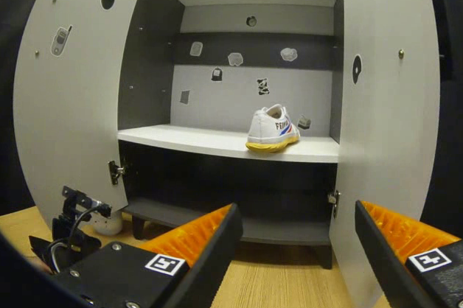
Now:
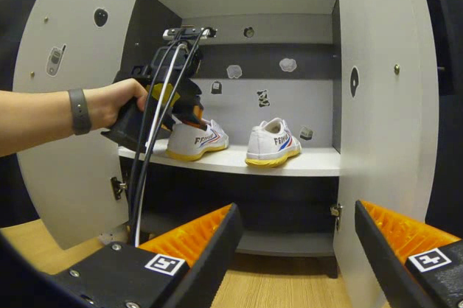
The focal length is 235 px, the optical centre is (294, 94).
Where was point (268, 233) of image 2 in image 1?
[265, 219]
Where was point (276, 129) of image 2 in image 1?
[277, 115]
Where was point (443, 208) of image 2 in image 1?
[435, 203]
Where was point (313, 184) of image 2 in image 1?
[311, 171]
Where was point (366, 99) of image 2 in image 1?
[367, 86]
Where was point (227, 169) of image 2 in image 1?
[227, 153]
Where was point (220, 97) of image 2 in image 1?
[221, 84]
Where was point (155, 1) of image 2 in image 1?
out of view
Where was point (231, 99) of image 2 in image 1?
[231, 87]
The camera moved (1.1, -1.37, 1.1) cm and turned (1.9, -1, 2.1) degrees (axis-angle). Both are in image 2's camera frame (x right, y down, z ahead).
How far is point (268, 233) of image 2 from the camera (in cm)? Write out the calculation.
Same point in image 1: (265, 219)
Lens distortion: too large to triangulate
Estimated depth ≈ 43.4 cm
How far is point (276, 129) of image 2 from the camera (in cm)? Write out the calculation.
Same point in image 1: (277, 115)
Lens distortion: small
With the camera's turn undone = (277, 115) rotated by (-1.9, 1, -2.1) degrees = (282, 123)
Disparity in x = 282 − 276 = 6 px, too small to triangulate
Estimated depth ≈ 48.3 cm
